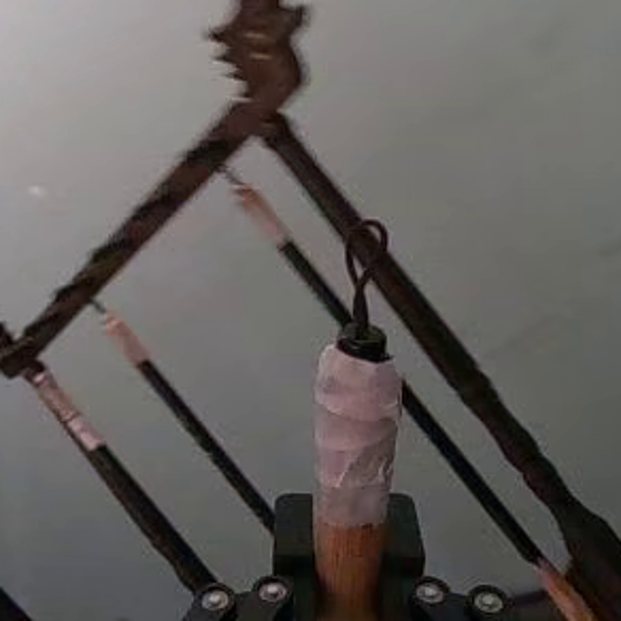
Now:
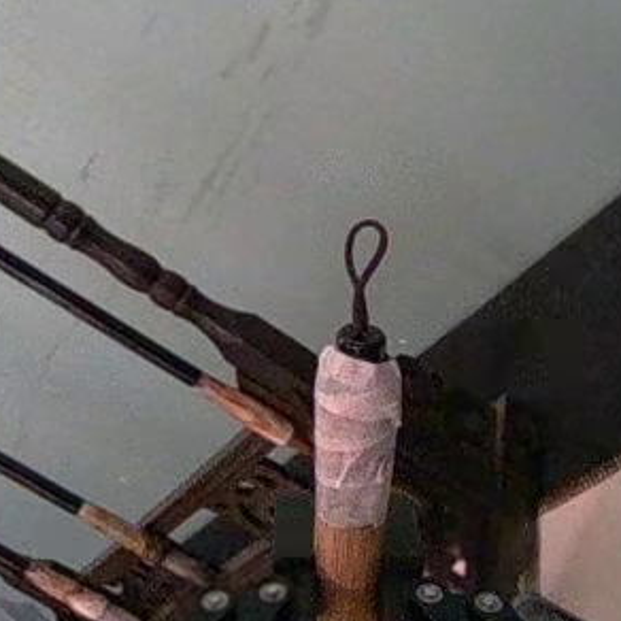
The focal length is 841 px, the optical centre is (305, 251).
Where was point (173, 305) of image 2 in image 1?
[537, 487]
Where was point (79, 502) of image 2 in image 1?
hidden
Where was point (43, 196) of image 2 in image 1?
[468, 365]
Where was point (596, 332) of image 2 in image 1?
out of view
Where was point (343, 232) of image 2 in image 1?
out of view
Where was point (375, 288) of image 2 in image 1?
out of view
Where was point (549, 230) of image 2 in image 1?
out of view
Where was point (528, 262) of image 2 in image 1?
out of view
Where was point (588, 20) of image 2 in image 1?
out of view
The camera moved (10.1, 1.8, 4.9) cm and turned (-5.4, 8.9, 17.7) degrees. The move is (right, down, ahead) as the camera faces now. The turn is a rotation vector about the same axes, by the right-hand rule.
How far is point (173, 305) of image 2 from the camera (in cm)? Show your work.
Match in image 1: (537, 487)
Lens distortion: small
With the camera's turn undone = (537, 487) rotated by (5.4, -8.9, -17.7) degrees = (445, 341)
Parallax in x = 445 - 173 = 272 px
Pixels from centre = 445 - 305 = 140 px
Depth = (focal length * move right - pixels from centre * move ahead) / parallax = (841 * 10.1 - 140 * 4.9) / 272 = (8494.1 - 686) / 272 = 7808.1 / 272 = 28.7 cm
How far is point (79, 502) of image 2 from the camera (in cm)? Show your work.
Match in image 1: hidden, so can't triangulate
Estimated depth ≈ 36.8 cm
